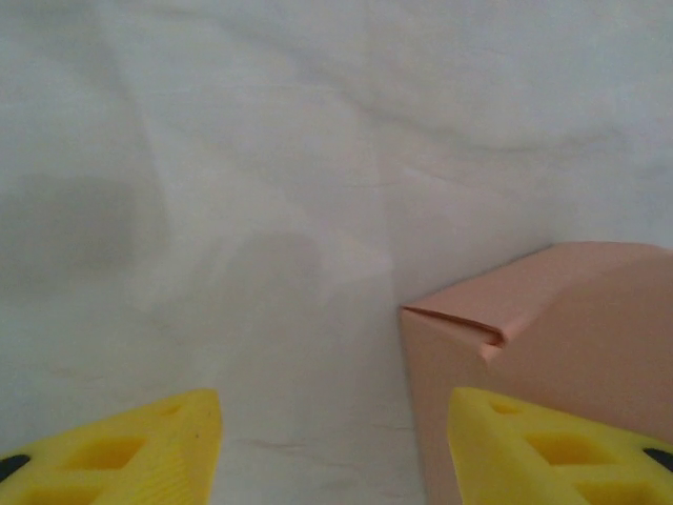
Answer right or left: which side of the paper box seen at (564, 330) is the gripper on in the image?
Left.
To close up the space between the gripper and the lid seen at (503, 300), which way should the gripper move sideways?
Right.
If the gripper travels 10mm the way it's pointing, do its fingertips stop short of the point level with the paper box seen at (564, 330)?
Yes.
